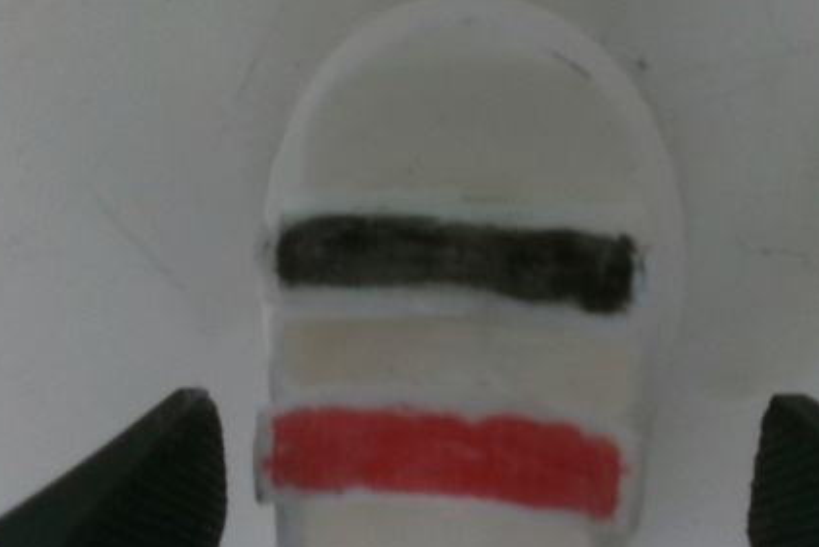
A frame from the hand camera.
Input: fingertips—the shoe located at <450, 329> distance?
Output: 2.5 cm
